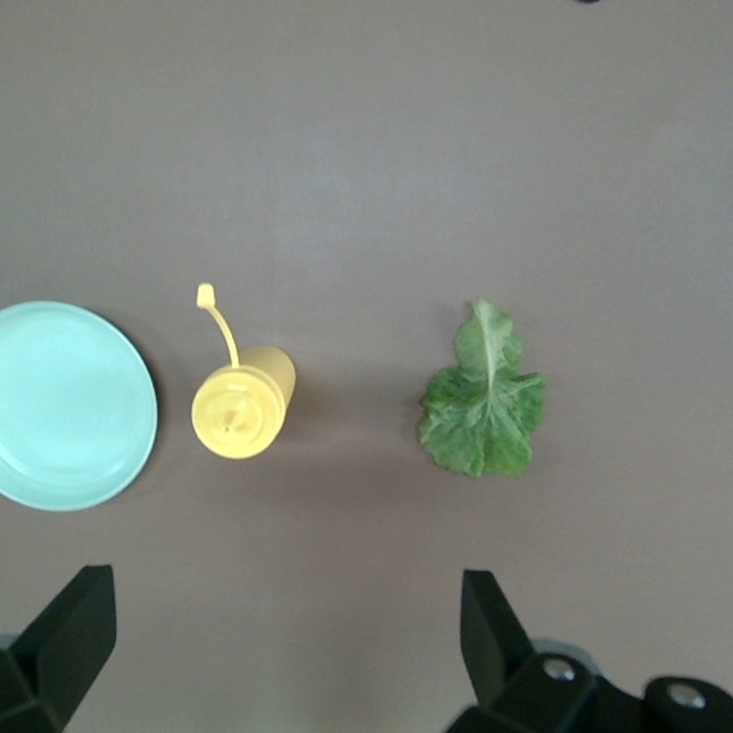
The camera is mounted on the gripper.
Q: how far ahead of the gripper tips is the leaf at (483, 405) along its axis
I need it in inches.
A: 15.4 in
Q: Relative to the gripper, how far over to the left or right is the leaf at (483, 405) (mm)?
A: 156 mm to the right
